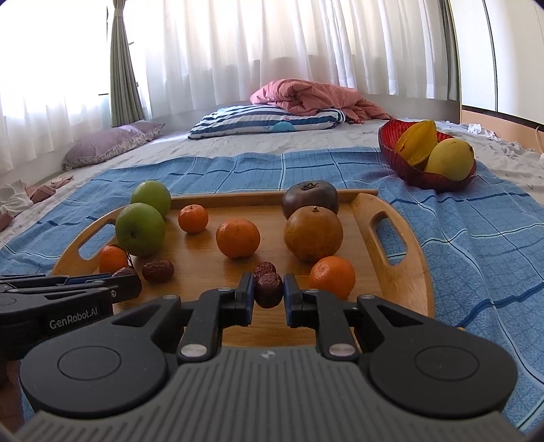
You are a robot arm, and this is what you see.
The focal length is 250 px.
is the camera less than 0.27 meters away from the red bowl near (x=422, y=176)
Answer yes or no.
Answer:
No.
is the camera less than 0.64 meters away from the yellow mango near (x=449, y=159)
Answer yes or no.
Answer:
Yes.
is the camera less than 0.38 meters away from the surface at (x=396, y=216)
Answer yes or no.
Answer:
Yes.
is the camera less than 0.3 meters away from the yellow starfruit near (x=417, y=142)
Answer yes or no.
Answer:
No.
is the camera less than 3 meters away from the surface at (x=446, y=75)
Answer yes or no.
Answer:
Yes.
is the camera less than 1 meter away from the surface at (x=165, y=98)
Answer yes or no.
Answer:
No.
